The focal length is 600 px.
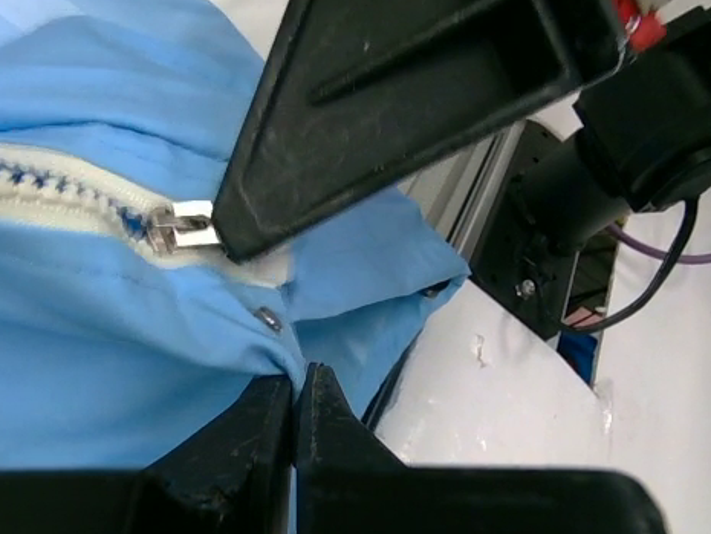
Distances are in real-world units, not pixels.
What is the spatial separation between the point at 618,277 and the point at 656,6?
0.372 meters

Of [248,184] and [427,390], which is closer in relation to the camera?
[248,184]

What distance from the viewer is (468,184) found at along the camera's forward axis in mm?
423

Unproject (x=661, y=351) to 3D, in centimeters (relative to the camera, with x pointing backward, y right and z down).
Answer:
(-44.1, 22.1, 6.1)

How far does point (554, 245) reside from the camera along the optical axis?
16.33 inches

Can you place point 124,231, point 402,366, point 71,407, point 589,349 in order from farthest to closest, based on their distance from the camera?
point 589,349 → point 402,366 → point 71,407 → point 124,231

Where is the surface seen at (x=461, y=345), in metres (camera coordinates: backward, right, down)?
(-0.330, 0.057, 0.043)

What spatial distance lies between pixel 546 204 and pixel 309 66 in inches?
12.11

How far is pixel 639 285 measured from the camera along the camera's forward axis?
0.467 m

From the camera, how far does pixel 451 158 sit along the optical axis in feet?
1.411

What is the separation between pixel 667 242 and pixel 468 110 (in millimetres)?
461

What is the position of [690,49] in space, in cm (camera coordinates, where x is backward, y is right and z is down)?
(-32.3, 17.1, -11.1)

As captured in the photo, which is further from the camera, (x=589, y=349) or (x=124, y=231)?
(x=589, y=349)

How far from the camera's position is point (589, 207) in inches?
15.28

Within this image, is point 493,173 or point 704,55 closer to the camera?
point 704,55

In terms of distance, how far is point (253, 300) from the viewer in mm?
147

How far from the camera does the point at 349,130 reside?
128 millimetres

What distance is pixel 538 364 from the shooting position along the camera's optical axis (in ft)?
1.172

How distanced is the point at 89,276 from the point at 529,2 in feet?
0.372

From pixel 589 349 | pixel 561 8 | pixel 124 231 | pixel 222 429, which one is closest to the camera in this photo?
pixel 222 429

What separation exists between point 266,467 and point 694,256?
1.730ft

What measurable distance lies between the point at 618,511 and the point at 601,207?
382 mm

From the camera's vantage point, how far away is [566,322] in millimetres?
396
